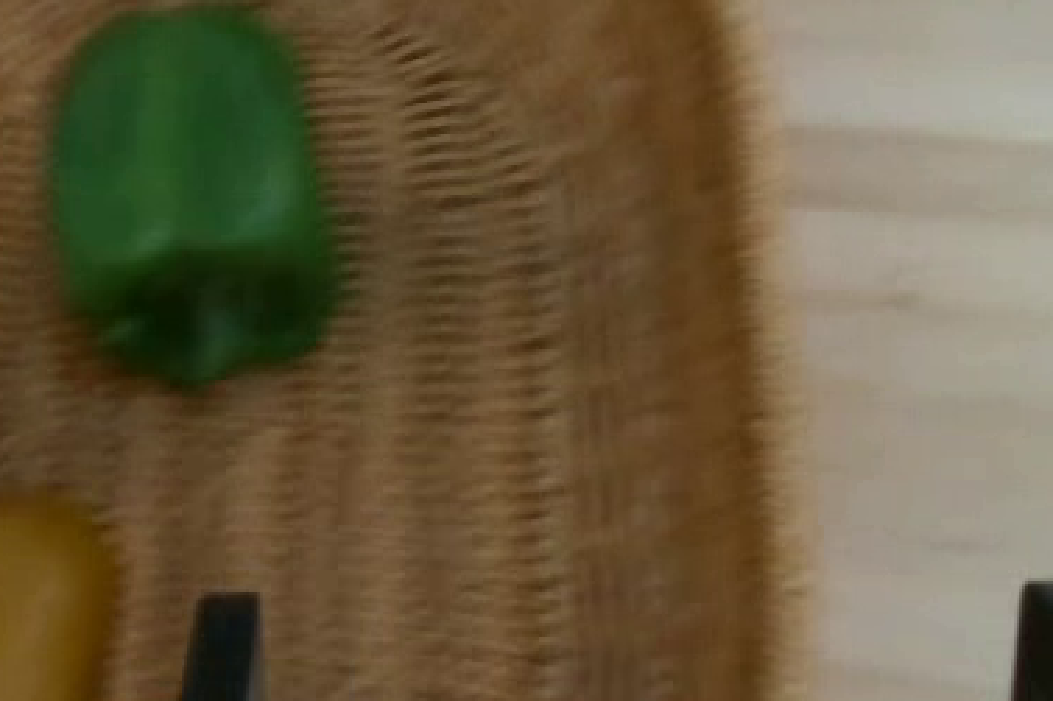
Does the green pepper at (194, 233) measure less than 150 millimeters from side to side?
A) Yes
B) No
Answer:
A)
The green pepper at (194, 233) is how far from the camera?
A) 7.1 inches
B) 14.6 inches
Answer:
B)
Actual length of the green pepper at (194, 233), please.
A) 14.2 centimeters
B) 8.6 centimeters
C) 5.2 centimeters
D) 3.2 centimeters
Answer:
B)
